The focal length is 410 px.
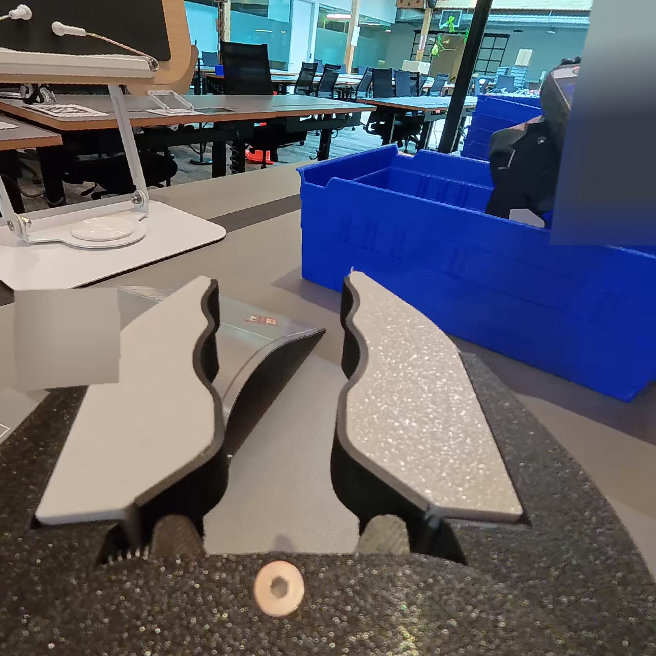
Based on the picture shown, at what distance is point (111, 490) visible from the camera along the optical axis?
63mm

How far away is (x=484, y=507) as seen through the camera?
0.067m

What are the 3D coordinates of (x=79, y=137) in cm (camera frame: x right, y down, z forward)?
(-98.0, -74.8, 145.2)

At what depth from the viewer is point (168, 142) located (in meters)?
1.768

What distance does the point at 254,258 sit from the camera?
0.413 m

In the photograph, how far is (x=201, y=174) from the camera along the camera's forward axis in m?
3.716

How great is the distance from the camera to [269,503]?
0.195 m

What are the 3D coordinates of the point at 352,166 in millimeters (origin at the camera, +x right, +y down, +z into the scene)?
(20, -167, 413)

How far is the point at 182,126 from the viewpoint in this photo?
6.148 feet

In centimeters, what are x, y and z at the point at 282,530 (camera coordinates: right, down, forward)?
(-2.3, 8.8, 18.5)

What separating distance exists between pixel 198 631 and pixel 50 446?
0.139 feet

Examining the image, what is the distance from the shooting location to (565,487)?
0.234 ft

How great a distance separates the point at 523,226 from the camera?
0.270m
